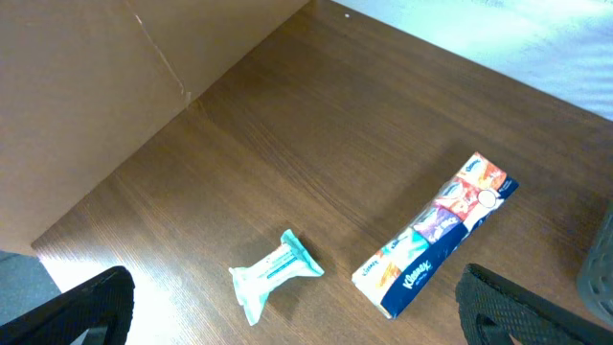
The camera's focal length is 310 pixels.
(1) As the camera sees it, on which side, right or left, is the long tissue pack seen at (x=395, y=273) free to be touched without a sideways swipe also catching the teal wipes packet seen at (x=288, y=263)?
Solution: right
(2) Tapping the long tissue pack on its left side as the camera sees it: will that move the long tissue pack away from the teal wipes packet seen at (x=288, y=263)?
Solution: yes
